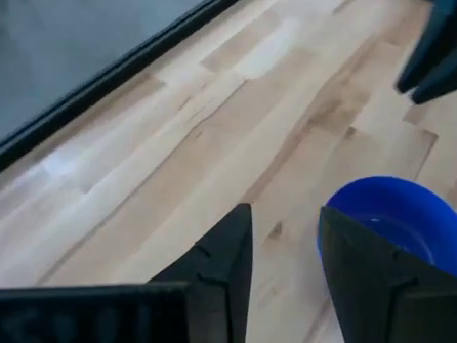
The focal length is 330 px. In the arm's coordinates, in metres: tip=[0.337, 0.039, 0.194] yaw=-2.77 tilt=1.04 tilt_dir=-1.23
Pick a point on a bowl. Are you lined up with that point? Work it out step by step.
Bowl: at (400, 229)
Spot straight below the gripper: (263, 340)
Offset right in the picture ≈ 0.125 m
Offset up in the picture ≈ 0.089 m
Picture right, in the arm's axes = (cos(yaw), sin(yaw)) = (cos(-2.77), sin(-2.77)) = (-0.932, -0.363)
Picture up, in the arm's axes = (-sin(yaw), cos(yaw)) = (0.363, -0.932)
Move = offset right × picture right + offset up × picture up = 0.125 × (-0.932, -0.363) + 0.089 × (0.363, -0.932) = (-0.084, -0.128) m
Target = tip + move = (0.337, 0.039) + (-0.084, -0.128) = (0.253, -0.089) m
Distance to move = √((-0.084)² + (-0.128)²) = 0.153 m
Lined up (within 0.02 m)? 0.153 ≥ 0.02, so no
